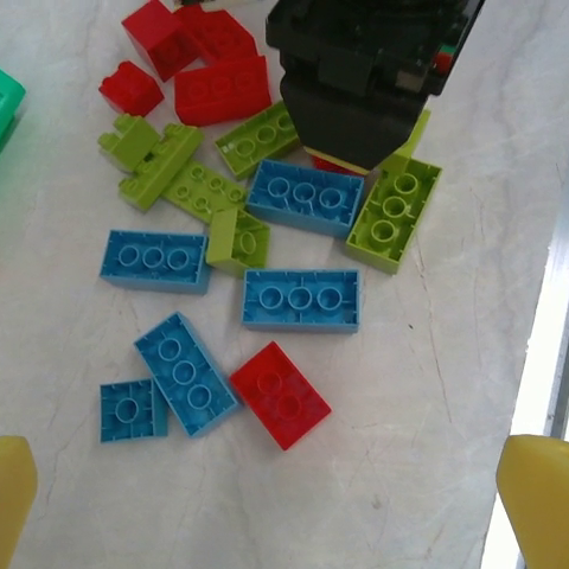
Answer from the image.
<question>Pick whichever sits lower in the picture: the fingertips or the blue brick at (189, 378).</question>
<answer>The fingertips</answer>
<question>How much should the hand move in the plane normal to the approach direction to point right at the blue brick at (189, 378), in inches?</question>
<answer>1.6 inches to the left and 3.4 inches down</answer>
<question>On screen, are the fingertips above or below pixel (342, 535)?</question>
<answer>Above</answer>
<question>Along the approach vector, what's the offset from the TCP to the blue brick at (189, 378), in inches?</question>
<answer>Around 5.5 inches</answer>
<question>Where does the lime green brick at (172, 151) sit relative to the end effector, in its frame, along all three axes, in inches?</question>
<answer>2.3 inches to the left, 0.8 inches up and 9.4 inches forward</answer>
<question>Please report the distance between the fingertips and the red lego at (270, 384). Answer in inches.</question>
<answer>Around 6.0 inches</answer>
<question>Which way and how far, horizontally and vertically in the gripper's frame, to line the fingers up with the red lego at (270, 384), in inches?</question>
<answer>0.2 inches to the right and 3.2 inches down</answer>
